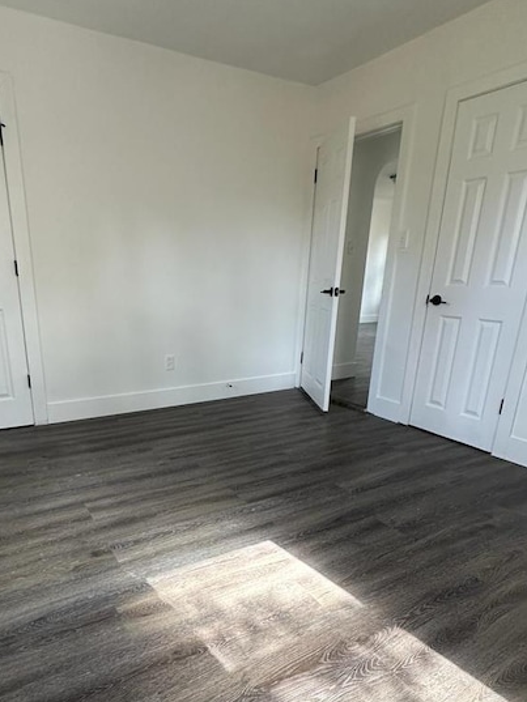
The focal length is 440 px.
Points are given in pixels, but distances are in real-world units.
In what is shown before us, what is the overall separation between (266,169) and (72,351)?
2.25 m

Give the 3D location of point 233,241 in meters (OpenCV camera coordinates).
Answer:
(-0.29, -0.90, 3.97)

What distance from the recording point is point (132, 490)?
2275 millimetres

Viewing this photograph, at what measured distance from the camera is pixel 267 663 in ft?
4.18

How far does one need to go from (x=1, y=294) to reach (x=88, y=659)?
2.50 meters

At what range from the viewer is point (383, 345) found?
3.70m

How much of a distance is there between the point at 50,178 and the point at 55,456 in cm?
188

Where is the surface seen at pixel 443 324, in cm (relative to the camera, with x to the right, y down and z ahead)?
(122, -14, 333)

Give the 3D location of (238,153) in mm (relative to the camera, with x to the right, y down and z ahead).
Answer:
(-244, -1559, 3894)

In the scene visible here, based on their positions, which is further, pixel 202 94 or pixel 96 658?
pixel 202 94

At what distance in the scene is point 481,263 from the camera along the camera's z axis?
312 centimetres

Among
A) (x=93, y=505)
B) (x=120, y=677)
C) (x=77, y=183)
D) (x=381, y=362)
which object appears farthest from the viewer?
(x=381, y=362)

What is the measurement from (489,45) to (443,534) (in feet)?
9.21

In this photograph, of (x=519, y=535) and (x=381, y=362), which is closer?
(x=519, y=535)

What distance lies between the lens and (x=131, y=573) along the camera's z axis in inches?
63.9

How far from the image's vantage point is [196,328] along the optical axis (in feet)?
12.6

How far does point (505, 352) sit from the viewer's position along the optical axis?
3.00 meters

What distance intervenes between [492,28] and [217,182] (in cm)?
190

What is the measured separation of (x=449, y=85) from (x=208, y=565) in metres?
3.26

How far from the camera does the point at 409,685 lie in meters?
1.26

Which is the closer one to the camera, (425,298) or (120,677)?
(120,677)

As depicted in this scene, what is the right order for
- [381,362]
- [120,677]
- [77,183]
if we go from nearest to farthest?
[120,677] < [77,183] < [381,362]

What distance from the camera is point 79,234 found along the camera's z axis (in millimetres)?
3183
